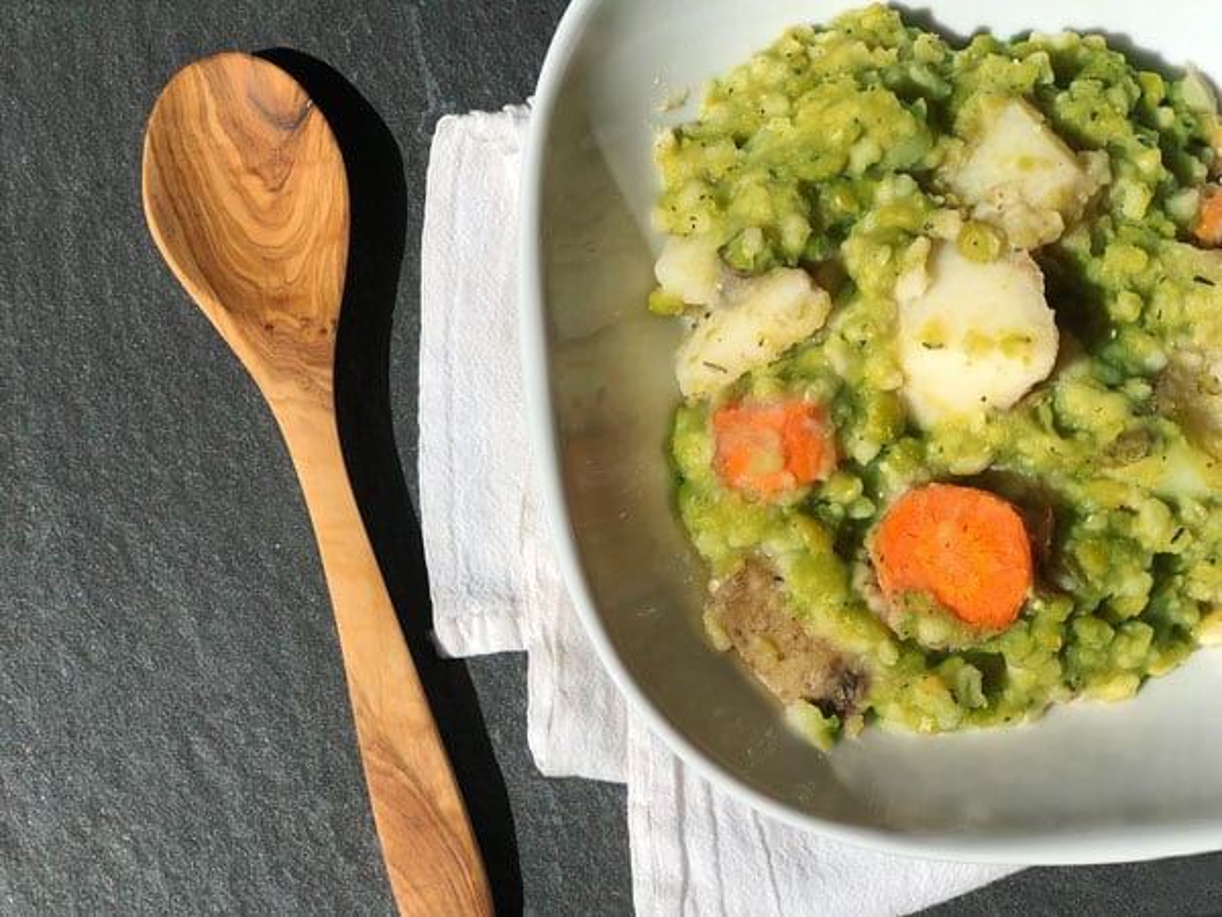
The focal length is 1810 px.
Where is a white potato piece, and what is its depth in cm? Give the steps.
Pixel: (974, 337)
Opposite edges: (921, 424), (1025, 253)
Span in pixels = sqrt((1025 - 921)**2 + (424 - 253)**2) = 200 px
Real span ~ 3.4 cm
Depth = focal length * real span / span in pixels = 1810 * 3.4 / 200 = 30.8 cm
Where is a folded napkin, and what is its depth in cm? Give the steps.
Pixel: (536, 604)
Opposite edges: (432, 145), (750, 909)
Span in pixels = sqrt((750 - 432)**2 + (909 - 145)**2) = 828 px
Real span ~ 17.5 cm
Depth = focal length * real span / span in pixels = 1810 * 17.5 / 828 = 38.3 cm
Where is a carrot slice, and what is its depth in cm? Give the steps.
Pixel: (956, 553)
Opposite edges: (880, 522), (1031, 583)
Span in pixels = sqrt((1031 - 880)**2 + (583 - 522)**2) = 163 px
Real span ~ 2.8 cm
Depth = focal length * real span / span in pixels = 1810 * 2.8 / 163 = 31.1 cm
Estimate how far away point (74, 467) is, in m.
0.401
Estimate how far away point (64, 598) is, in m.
0.399
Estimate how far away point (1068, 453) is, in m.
0.315
